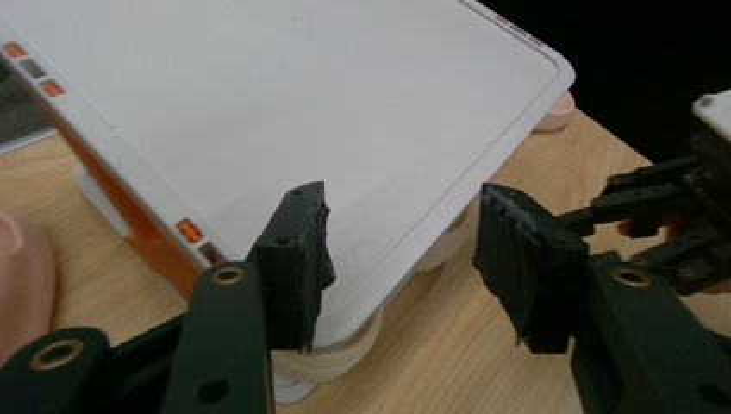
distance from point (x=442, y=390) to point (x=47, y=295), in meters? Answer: Close to 0.278m.
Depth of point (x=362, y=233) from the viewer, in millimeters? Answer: Looks like 140mm.
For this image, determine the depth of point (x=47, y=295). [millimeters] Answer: 241mm from the camera.
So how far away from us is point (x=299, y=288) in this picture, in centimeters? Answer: I'd estimate 7.6cm.
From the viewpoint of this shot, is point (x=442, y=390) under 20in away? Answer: Yes.
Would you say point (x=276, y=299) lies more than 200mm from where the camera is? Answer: No.
